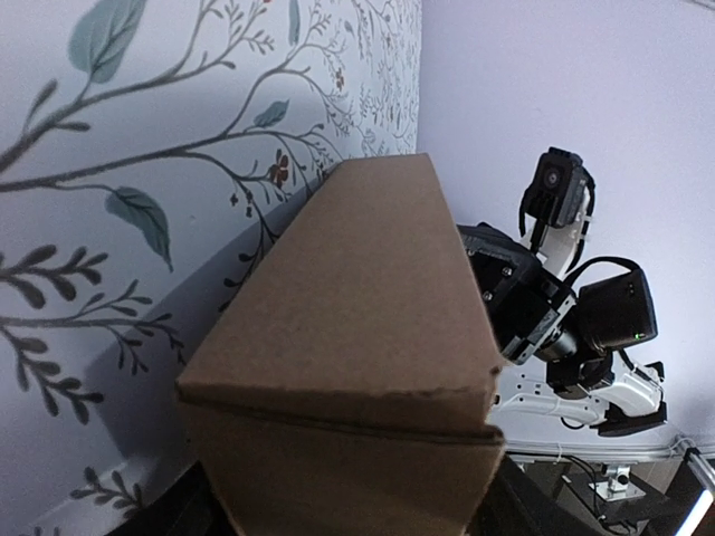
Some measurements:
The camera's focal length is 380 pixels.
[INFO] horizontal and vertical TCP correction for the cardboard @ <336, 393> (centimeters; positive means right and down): -0.3, -4.7
